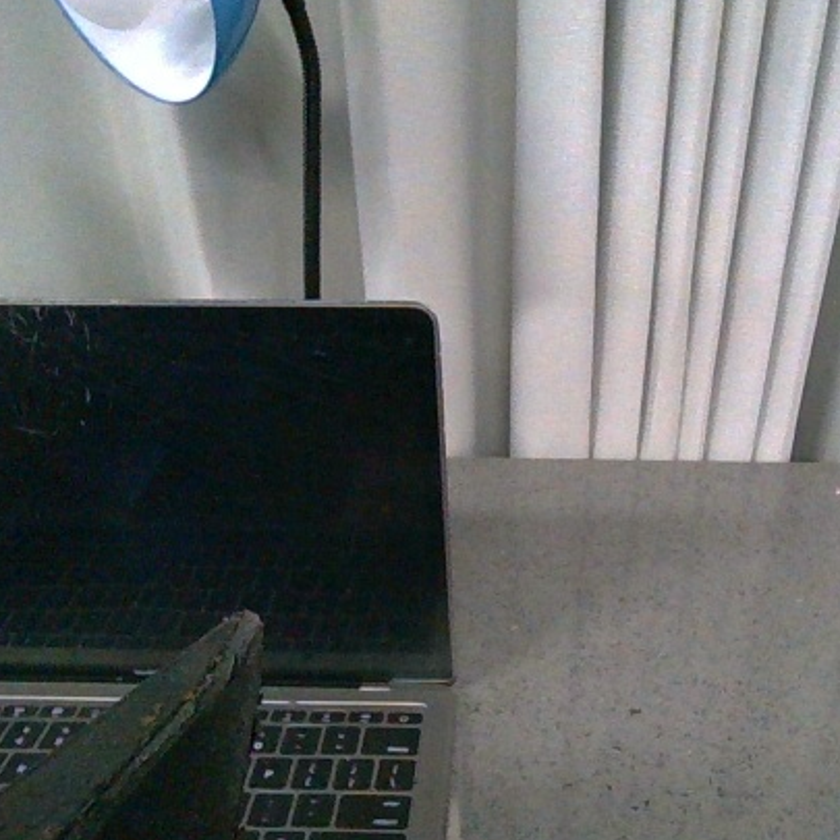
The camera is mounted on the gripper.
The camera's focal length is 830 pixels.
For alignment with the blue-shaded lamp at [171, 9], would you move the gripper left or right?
Left
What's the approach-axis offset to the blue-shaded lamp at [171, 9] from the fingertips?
12.7 inches
